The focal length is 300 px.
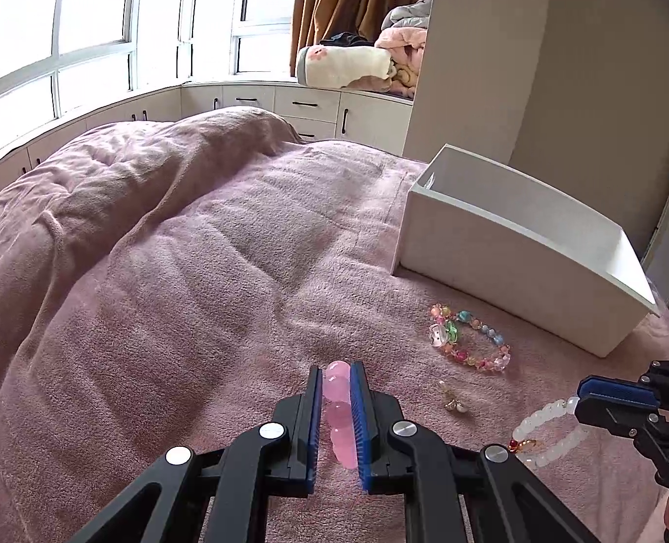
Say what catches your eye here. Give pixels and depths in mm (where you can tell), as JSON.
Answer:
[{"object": "pink bedspread", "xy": [156, 279], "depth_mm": 225}, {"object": "white bead bracelet", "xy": [547, 432]}]

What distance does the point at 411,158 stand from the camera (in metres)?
1.038

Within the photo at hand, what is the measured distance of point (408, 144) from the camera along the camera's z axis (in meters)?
1.013

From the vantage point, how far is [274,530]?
12.0cm

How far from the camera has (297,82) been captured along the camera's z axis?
4.140 ft

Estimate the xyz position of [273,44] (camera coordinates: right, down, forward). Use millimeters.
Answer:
(-438, -1721, 1739)

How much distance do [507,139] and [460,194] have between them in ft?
2.390

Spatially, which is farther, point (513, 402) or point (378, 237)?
point (378, 237)

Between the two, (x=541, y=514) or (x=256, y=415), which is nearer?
(x=541, y=514)

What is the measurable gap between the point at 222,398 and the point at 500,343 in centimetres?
23.9

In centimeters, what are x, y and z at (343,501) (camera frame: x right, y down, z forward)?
(0.6, 13.5, 14.0)

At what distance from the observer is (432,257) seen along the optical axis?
11.46 inches

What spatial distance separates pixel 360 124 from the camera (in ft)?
4.396

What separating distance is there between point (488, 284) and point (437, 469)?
0.255 meters

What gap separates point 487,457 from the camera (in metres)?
0.060

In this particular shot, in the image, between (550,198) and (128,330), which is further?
(550,198)

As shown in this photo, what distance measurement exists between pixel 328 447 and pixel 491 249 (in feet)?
0.702

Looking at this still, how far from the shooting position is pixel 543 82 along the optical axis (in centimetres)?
69.3
